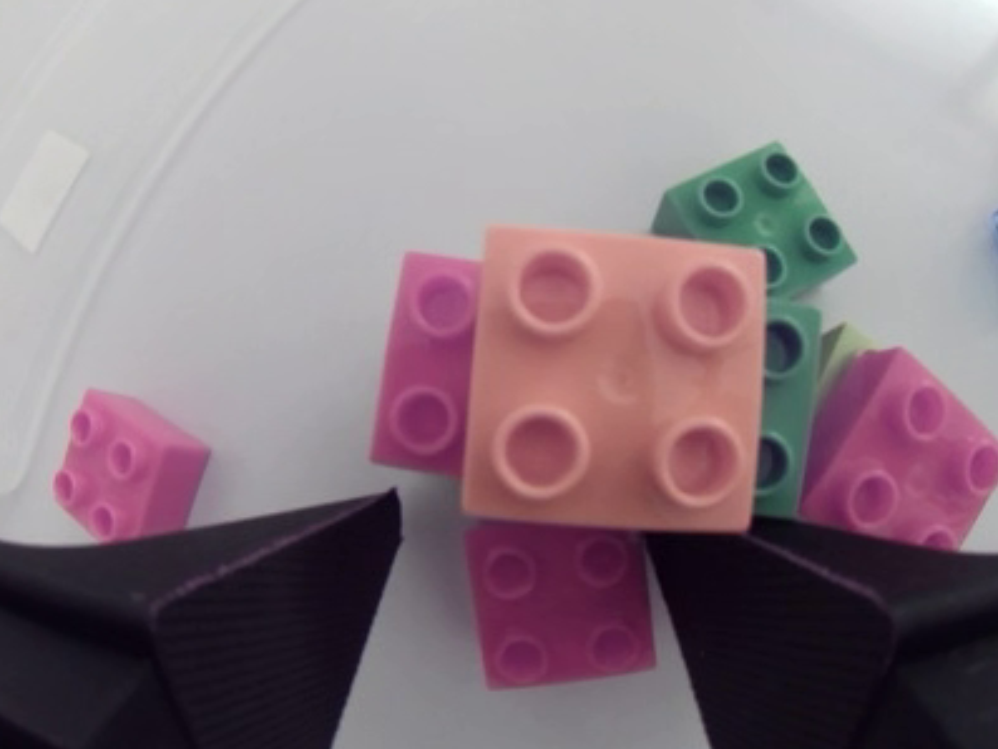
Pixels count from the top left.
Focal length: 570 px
- Not the length, the width: how wide is the orange brick near column 617, row 378?
- Roughly 31 millimetres.
- Which object lies further away from the lens, the red-pink brick near column 559, row 606 or the orange brick near column 617, row 378?
- That's the red-pink brick.
- How far from the orange brick near column 617, row 378 is the green brick near column 762, row 212?
- It's about 67 millimetres.
- How far into the scene is the small pink brick near column 126, row 461, counting from the camera?
- Looks like 104 millimetres.
- Camera-to-green brick near column 762, row 212 range?
- Approximately 104 millimetres.
